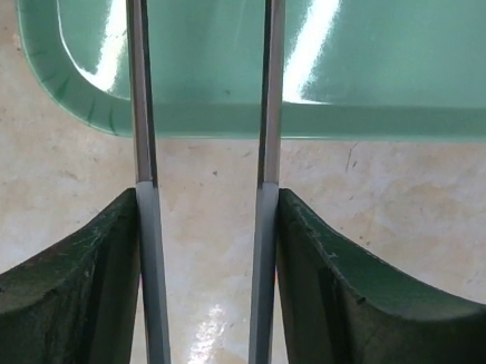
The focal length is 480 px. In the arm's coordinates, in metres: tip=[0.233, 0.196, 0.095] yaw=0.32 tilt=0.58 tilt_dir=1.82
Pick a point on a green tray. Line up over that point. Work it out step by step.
Green tray: at (415, 66)
Where the gripper would land: (205, 135)
Offset right in the picture ~ 0.095 m
Offset up in the picture ~ 0.030 m
Picture right, in the arm's axes = (cos(yaw), sin(yaw)) = (cos(0.32), sin(0.32)) = (0.949, 0.315)
Picture up, in the arm's axes = (-sin(yaw), cos(yaw)) = (-0.315, 0.949)
Move = offset right * picture right + offset up * picture up = 0.095 * (0.949, 0.315) + 0.030 * (-0.315, 0.949) = (0.081, 0.058) m
Goal = tip + move = (0.233, 0.196) + (0.081, 0.058) = (0.314, 0.254) m
Distance to move = sqrt(0.081**2 + 0.058**2) = 0.100 m
Lined up before moving (within 0.02 m)? 0.100 >= 0.02, so no
